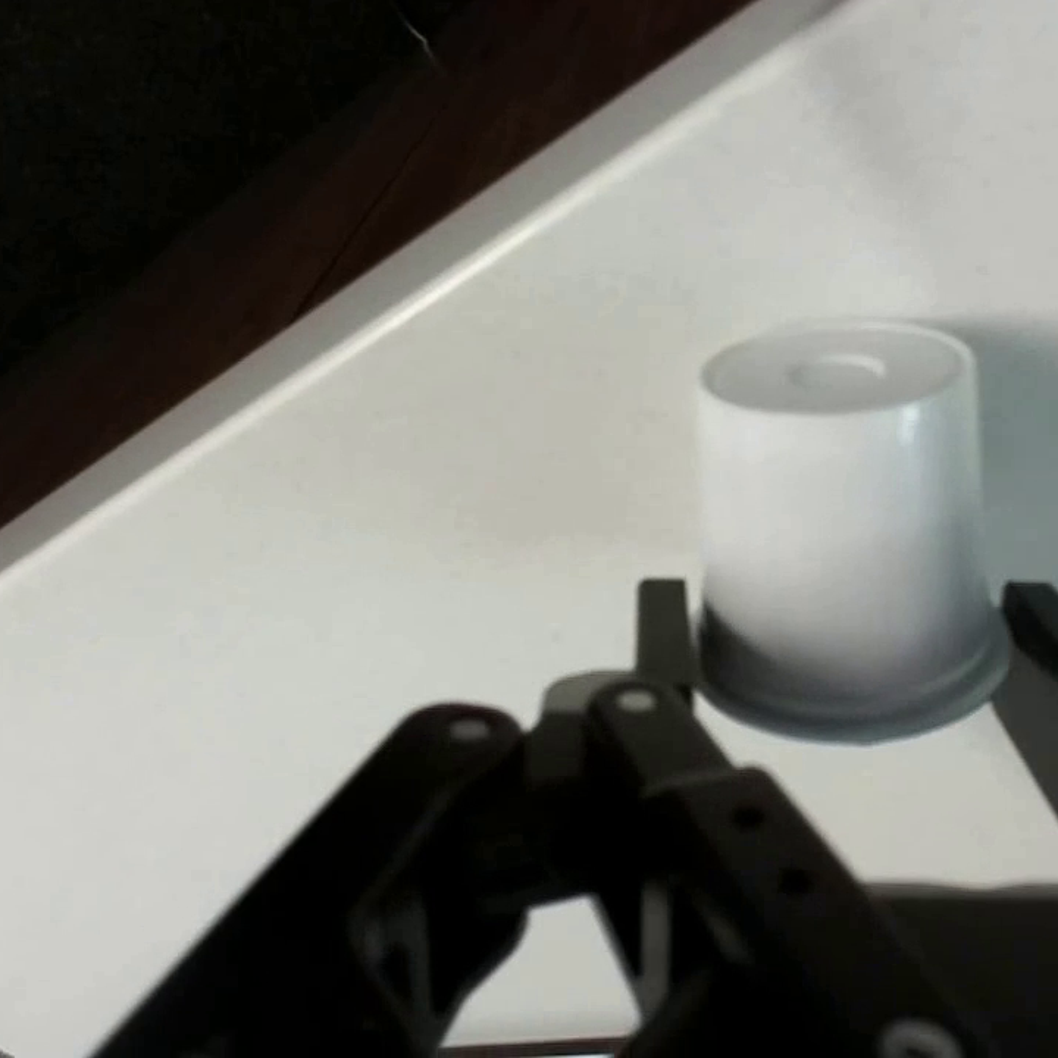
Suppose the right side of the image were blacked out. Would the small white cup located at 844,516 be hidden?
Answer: yes
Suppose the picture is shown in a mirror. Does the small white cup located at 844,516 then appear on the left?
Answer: yes
